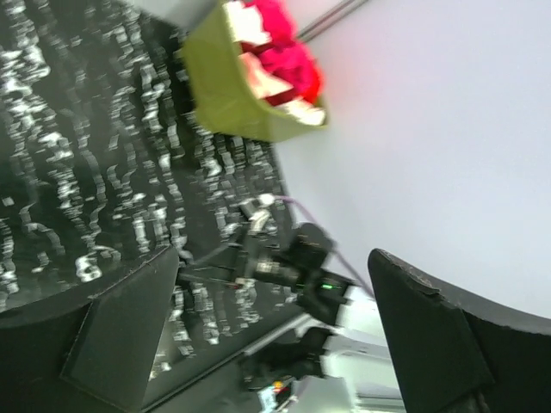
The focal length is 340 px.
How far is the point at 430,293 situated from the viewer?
0.300 ft

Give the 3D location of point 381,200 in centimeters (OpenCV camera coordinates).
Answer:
(27.2, -2.5, 86.9)

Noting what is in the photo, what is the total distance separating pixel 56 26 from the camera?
1.790 feet

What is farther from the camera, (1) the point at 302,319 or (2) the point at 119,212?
(1) the point at 302,319

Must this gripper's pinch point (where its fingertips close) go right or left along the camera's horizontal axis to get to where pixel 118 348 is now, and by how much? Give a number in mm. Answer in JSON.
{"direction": "left", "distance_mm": 42}

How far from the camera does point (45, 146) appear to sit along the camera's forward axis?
48.1 cm

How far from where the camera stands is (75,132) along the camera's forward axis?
52.2 cm

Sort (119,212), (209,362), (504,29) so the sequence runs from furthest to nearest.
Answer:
1. (504,29)
2. (209,362)
3. (119,212)

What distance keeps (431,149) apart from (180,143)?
1.879ft

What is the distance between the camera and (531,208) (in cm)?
68.6

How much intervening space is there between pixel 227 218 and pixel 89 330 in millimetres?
655

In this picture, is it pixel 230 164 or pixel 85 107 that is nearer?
pixel 85 107

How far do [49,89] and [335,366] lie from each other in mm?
652

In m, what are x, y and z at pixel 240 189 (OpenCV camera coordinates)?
(-0.085, -0.047, 0.791)

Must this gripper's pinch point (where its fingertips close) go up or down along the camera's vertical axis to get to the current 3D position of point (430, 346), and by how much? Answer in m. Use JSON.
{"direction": "down", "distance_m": 0.018}

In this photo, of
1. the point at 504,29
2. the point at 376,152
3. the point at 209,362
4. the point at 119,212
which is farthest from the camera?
the point at 376,152

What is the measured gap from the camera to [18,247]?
0.423m

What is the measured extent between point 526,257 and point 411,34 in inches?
22.18

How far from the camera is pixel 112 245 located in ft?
1.699

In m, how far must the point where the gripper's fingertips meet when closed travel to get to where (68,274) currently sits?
0.427

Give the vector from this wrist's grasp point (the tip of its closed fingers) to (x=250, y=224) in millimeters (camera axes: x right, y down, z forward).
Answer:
(-41, 5, 390)

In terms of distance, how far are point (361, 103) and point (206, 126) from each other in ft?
1.346

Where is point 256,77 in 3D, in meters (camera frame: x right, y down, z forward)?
(-0.039, -0.262, 0.661)

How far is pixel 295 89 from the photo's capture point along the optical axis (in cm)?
74.4

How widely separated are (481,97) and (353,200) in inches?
14.72

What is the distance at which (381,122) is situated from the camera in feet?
2.792
